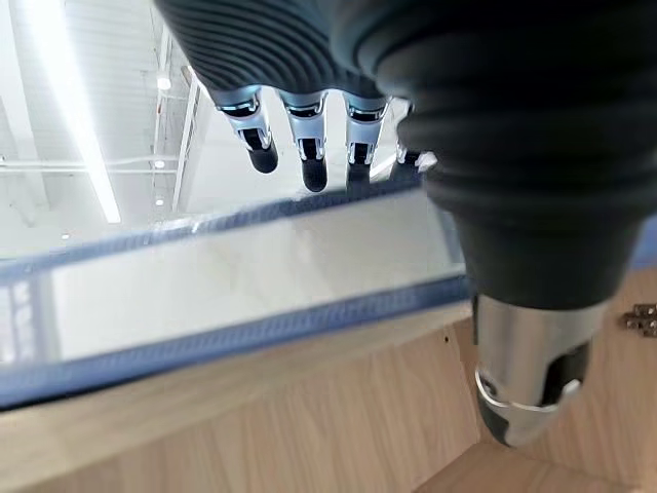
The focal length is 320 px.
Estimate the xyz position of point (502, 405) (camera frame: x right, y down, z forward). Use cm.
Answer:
(4.4, 3.7, 8.5)

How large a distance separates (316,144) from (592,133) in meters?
0.134

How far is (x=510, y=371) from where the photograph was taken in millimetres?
80

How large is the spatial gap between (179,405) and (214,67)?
95 mm

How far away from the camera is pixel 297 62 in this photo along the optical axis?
0.275 ft

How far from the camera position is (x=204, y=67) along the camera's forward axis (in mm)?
84

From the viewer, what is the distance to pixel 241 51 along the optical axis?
0.079 metres

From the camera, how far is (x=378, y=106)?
0.399 feet

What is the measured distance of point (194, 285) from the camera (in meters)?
0.098

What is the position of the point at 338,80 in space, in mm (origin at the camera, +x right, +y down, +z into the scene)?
(1, -54, 95)

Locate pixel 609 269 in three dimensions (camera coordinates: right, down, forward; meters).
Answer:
(0.051, 0.001, 0.061)

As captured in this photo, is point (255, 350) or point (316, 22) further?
point (255, 350)

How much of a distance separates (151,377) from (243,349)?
2.7 centimetres

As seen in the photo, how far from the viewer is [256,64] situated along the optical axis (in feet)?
0.276

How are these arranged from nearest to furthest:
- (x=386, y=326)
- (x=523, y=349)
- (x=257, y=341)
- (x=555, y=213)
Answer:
(x=555, y=213), (x=523, y=349), (x=257, y=341), (x=386, y=326)

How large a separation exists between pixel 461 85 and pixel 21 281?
0.390 feet

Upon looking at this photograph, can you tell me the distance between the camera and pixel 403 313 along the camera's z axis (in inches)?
3.92

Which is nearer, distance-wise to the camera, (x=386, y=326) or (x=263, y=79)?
(x=263, y=79)

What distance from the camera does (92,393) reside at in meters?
0.089

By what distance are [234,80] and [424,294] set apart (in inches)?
3.25

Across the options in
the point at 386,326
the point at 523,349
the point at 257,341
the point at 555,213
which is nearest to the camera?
the point at 555,213

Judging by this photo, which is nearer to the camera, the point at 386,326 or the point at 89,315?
the point at 89,315

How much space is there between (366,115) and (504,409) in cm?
11.7
